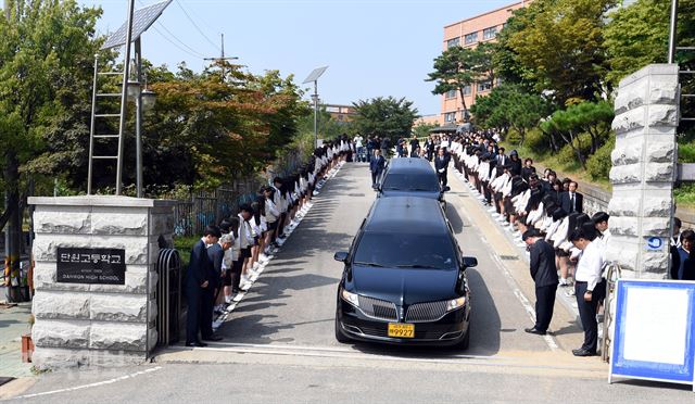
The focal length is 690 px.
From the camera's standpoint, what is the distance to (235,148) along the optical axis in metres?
17.5

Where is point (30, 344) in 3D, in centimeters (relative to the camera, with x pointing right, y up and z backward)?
(-465, -210, -1016)

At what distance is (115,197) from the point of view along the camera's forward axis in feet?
31.0

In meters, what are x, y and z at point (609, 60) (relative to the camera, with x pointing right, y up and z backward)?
(9.37, 5.06, -24.72)

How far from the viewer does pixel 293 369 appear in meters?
8.70

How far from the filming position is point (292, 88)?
33.9 metres

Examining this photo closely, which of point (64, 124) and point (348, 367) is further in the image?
point (64, 124)

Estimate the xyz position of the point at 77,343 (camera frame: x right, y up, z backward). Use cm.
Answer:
(-367, -193, -941)

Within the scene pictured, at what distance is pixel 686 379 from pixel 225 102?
1212 cm

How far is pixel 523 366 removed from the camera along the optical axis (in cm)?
895

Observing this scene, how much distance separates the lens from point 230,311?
11906 mm

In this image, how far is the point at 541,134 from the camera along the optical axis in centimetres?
3400

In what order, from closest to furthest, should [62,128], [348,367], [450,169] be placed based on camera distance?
[348,367] < [62,128] < [450,169]

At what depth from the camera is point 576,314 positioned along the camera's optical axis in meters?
11.7

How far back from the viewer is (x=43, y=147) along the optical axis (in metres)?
18.0

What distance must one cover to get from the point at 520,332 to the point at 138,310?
5745mm

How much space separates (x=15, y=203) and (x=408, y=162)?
489 inches

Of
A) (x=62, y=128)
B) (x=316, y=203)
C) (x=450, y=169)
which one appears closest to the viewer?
(x=62, y=128)

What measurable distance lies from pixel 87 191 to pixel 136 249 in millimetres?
8347

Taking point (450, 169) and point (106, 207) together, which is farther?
point (450, 169)

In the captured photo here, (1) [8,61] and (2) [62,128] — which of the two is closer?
(2) [62,128]

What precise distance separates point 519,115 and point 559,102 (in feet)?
6.56

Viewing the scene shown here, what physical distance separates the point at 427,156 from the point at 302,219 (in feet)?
50.6
